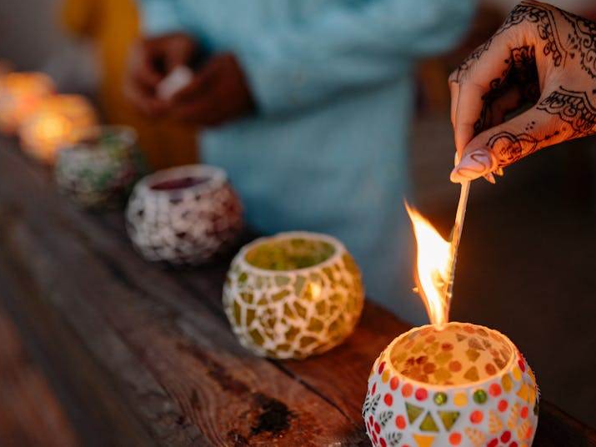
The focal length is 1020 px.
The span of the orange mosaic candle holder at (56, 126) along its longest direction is 9 cm.
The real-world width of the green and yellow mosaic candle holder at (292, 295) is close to 9 cm.
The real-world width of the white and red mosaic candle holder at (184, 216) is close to 9 cm.
